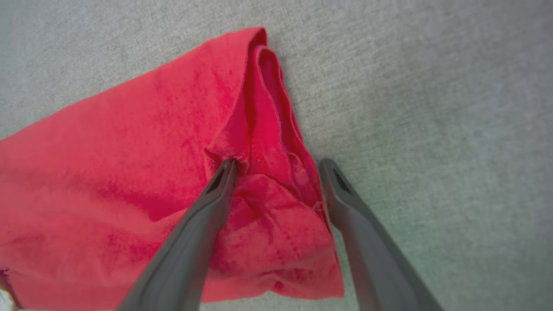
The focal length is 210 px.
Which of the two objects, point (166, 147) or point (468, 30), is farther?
point (166, 147)

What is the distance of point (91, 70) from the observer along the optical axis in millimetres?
131

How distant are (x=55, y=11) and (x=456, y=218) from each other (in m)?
0.28

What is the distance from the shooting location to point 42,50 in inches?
5.87

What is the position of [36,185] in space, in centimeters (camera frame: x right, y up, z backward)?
(-17.3, -2.3, -14.5)

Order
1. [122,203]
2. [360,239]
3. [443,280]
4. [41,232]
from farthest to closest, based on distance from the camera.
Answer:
[41,232] → [122,203] → [443,280] → [360,239]

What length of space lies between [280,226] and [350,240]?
32 mm

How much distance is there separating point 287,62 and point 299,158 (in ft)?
0.14

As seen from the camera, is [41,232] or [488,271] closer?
[488,271]

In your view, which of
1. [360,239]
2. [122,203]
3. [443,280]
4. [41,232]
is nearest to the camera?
[360,239]

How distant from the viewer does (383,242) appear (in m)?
0.07

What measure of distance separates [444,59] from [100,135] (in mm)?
177

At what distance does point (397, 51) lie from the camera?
0.09m

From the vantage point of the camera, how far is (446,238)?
0.286 ft

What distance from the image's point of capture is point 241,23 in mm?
102

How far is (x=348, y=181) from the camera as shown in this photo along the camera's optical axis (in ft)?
0.29

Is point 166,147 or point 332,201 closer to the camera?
point 332,201

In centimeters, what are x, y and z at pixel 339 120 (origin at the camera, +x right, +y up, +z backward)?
(2.8, 1.4, -9.3)

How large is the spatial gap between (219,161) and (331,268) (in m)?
0.07

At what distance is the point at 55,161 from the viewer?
0.453 ft

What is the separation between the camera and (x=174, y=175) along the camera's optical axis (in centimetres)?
11.3

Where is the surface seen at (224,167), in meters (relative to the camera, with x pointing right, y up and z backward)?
(-0.023, -0.006, -0.097)

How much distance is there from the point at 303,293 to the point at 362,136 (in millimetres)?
78
